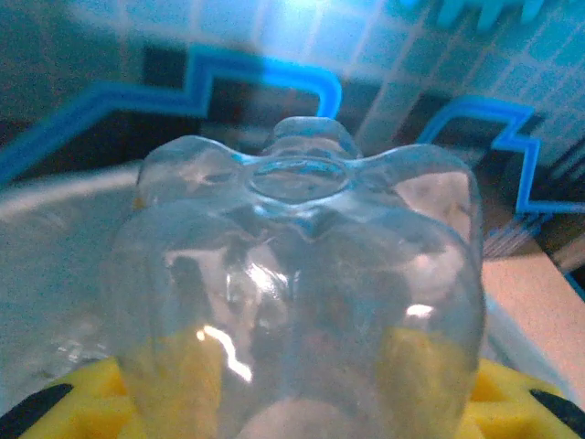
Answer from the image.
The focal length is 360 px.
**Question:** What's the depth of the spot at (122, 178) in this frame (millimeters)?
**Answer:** Around 147 mm

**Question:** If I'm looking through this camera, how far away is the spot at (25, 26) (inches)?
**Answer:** Around 7.2 in

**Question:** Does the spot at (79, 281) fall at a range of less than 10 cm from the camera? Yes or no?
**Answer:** No

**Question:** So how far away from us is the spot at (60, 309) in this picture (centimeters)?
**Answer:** Around 16.0 cm

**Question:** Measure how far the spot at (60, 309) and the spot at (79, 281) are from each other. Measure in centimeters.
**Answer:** Around 1.6 cm

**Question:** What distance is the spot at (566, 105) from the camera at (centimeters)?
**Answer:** Around 36.2 cm

